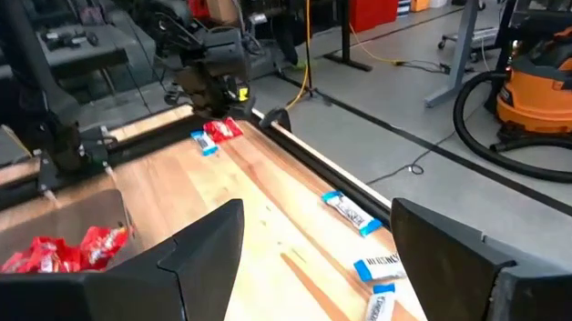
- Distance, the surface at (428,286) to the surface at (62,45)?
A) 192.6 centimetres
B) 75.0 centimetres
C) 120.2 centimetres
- C
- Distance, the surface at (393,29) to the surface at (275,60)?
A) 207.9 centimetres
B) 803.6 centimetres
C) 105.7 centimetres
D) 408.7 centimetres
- A
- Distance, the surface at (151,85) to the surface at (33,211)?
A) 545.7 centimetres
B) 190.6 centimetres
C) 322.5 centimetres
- C
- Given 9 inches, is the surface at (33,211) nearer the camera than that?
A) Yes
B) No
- B
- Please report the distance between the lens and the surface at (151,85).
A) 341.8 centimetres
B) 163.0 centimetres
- A
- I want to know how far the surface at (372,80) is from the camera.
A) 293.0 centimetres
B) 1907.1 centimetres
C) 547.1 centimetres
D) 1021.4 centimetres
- A
